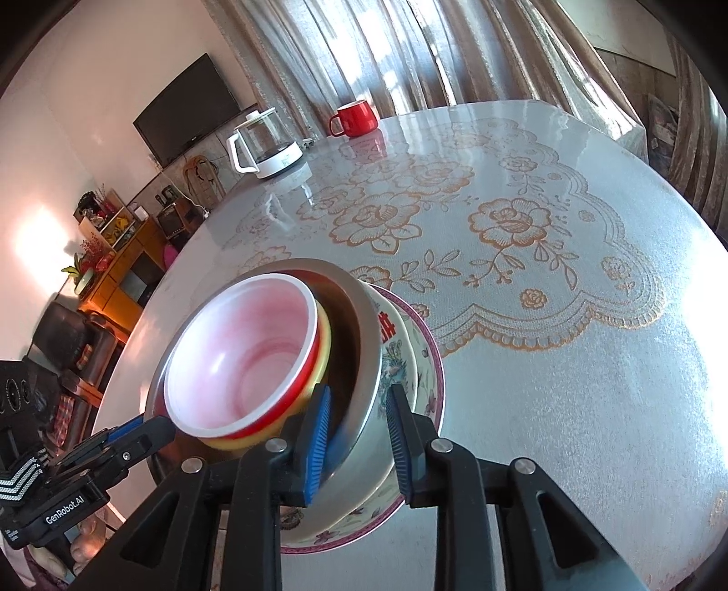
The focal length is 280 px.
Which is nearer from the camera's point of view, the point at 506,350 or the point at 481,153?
the point at 506,350

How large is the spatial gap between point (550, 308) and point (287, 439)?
0.19 m

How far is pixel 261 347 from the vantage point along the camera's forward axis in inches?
7.42

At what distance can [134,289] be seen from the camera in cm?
239.9

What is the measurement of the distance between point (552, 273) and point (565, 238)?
0.174ft

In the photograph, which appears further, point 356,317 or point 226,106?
point 226,106

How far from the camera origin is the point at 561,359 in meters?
0.15

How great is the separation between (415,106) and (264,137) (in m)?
1.34

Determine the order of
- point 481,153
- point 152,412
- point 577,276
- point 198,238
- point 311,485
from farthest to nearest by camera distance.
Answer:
point 198,238, point 481,153, point 577,276, point 152,412, point 311,485

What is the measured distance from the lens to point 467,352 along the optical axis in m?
0.18

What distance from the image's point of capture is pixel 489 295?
200mm

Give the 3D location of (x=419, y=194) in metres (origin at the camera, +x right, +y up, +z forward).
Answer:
(0.078, 0.154, 0.322)

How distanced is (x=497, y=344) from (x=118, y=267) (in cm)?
303.3

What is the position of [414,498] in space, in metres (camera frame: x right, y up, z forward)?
(0.015, -0.049, 0.064)

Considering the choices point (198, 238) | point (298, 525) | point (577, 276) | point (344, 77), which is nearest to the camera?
point (298, 525)

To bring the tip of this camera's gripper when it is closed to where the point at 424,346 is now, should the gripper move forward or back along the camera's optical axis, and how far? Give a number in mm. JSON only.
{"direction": "forward", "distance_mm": 31}

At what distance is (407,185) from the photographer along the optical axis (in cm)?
34.6

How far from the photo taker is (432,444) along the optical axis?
0.246ft

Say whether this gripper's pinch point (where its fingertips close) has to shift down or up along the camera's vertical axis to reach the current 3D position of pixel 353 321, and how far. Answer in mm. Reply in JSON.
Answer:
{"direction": "up", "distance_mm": 35}

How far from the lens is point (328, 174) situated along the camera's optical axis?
1.562 ft

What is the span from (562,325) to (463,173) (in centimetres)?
25.7

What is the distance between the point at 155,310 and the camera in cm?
42.7

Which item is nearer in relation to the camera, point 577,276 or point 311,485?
point 311,485

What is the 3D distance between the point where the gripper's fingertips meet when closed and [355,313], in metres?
0.04

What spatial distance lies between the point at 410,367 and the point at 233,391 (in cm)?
11.8

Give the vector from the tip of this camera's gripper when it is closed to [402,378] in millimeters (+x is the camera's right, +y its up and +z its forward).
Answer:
(23, 4, 16)

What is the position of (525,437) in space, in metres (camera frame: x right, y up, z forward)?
(0.098, -0.070, 0.131)
